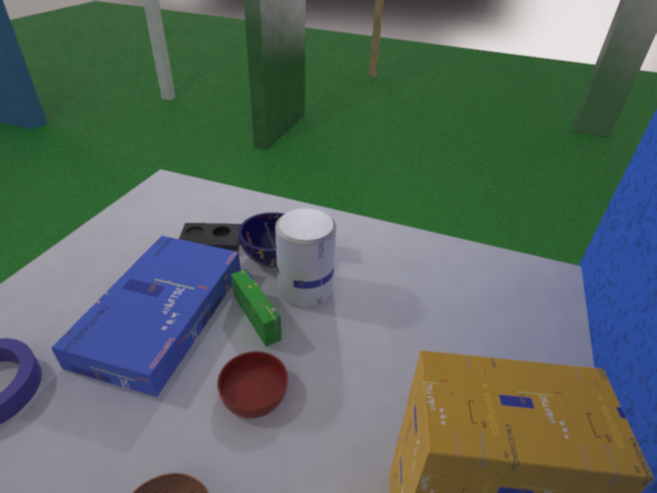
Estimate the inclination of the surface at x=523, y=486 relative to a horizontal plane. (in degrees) Around 90°.
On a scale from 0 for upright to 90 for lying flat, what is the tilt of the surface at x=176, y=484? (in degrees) Around 36°.
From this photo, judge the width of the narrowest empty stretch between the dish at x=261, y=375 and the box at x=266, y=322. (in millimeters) Around 22 millimetres.
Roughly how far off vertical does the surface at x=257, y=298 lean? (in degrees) Around 90°.
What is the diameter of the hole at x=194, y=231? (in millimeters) Around 27 millimetres.
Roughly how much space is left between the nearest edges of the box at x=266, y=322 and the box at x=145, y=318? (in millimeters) Around 11 millimetres.
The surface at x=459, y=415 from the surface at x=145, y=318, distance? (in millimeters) Around 375 millimetres.
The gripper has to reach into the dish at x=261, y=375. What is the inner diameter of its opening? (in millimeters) Around 69 millimetres.
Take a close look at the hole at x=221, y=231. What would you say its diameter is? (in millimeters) Around 27 millimetres.
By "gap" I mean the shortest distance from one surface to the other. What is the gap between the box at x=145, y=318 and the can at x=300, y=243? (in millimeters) Around 60 millimetres.
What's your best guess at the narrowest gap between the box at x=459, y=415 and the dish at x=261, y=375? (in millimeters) Around 126 millimetres.
